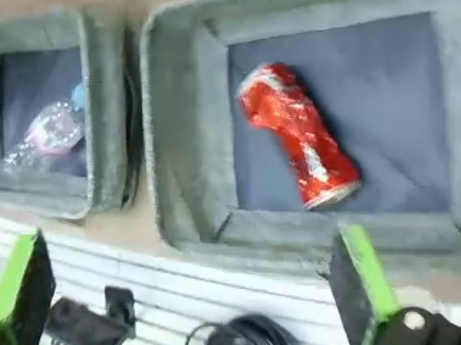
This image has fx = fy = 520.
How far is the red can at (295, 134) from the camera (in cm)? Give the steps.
Physical size ≈ 13.1 cm
Opposite edges: (253, 71), (339, 200)
Size in the image = √((339 − 253)² + (200 − 71)²) = 155 px
Distance = focal length × physical size ÷ size in the image = 520 × 13.1 ÷ 155 = 43.9 cm
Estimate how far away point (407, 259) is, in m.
0.348
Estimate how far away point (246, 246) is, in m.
0.444
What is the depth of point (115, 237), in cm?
58.9
